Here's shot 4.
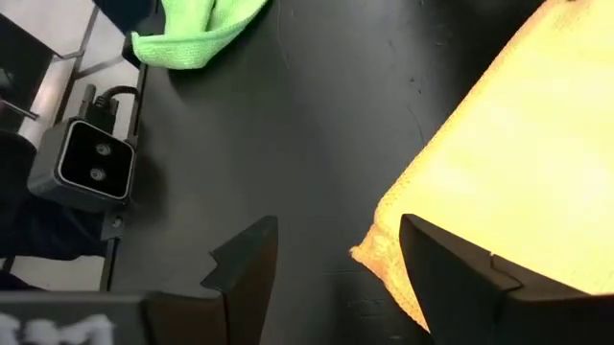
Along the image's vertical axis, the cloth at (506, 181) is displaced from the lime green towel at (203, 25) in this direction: down.
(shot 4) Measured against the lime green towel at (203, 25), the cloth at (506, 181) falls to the right in the image.
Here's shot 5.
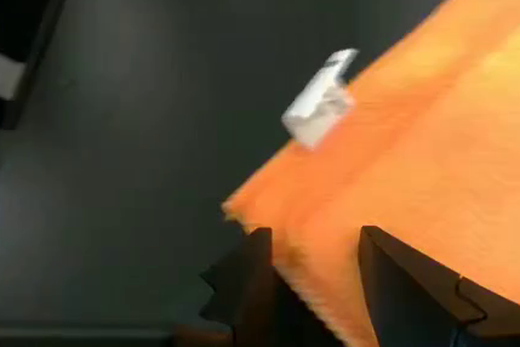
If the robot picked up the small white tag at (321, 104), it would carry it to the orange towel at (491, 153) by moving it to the right in the frame.
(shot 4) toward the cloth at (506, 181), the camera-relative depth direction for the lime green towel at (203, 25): closer
